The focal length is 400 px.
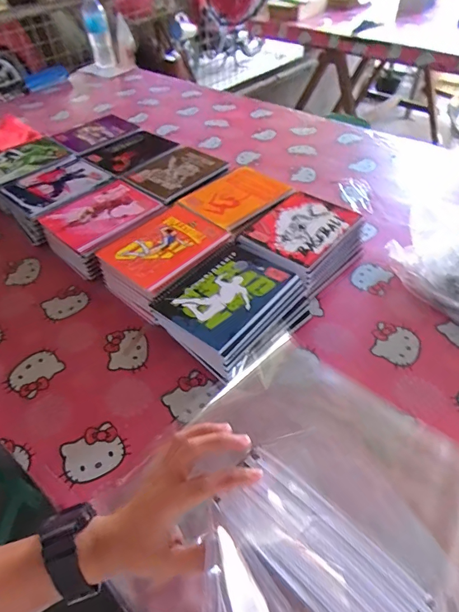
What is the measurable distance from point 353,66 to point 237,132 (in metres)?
1.562

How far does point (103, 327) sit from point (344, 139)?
0.891 m

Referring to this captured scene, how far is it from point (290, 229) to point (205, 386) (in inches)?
12.98

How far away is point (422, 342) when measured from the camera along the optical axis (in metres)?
0.649

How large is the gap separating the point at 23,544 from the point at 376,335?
0.546 meters

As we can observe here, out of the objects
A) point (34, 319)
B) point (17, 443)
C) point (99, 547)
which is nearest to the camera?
point (99, 547)

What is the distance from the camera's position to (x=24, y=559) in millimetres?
315

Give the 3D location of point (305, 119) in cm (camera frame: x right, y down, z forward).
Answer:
(24.2, -59.5, 127.6)

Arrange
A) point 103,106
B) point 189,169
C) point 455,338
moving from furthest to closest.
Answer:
point 103,106 → point 189,169 → point 455,338

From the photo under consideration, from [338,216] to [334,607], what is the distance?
25.09 inches

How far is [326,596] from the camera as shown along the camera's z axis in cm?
26.9

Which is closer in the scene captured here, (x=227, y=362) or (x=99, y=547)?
(x=99, y=547)

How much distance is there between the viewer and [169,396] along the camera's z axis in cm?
59.6

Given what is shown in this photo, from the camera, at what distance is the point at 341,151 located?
1.112 m

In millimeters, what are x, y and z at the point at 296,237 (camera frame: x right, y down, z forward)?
(121, -124, 725)

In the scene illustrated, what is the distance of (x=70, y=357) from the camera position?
0.652m

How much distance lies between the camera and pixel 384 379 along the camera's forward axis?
600mm

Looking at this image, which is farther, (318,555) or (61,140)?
(61,140)

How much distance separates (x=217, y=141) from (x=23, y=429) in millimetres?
943

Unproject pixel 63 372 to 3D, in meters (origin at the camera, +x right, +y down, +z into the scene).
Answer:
(-0.263, 0.105, 0.634)

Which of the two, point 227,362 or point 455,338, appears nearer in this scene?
point 227,362

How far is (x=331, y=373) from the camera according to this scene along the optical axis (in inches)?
23.01

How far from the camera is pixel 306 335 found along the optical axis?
2.167 feet
